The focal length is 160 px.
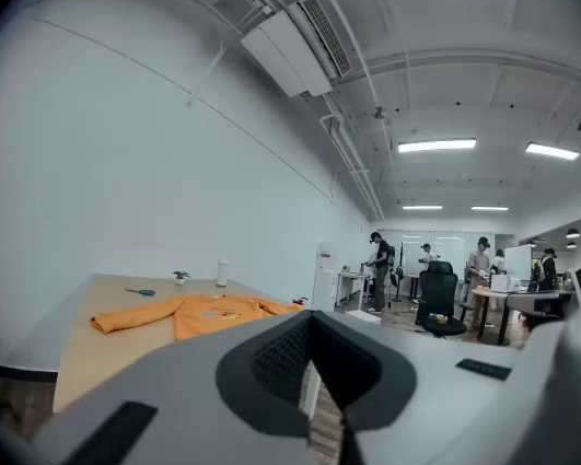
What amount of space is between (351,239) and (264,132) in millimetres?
3392

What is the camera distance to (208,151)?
1.189 m

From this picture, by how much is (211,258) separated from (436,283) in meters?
2.466

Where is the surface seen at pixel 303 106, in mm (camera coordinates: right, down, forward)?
(164, -1950, 2187)

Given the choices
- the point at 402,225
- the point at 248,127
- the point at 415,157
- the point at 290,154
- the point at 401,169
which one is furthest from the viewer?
the point at 402,225

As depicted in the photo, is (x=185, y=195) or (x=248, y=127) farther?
(x=248, y=127)

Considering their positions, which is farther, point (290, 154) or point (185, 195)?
point (290, 154)

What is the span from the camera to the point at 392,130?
98.78 inches

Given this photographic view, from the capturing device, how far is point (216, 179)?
1.271 m

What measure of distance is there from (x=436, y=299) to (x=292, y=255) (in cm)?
191.2

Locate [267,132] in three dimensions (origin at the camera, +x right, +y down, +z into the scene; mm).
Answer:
(-272, -1106, 1681)

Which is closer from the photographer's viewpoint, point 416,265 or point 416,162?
point 416,162

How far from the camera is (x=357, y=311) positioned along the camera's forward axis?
2274mm

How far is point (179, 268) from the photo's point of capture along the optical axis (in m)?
1.068

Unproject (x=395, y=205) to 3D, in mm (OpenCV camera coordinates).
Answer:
(3554, -945, 4922)

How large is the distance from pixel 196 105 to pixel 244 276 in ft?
4.997

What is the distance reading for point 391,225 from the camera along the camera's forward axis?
16.011ft

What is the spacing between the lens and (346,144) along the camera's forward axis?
90.28 inches

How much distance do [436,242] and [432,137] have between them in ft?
10.548

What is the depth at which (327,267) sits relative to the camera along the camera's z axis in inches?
99.81

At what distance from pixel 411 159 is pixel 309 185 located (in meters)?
3.032

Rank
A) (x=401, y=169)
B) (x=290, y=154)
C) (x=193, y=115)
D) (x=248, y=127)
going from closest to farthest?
(x=193, y=115) → (x=248, y=127) → (x=290, y=154) → (x=401, y=169)

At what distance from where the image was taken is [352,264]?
4.272 m
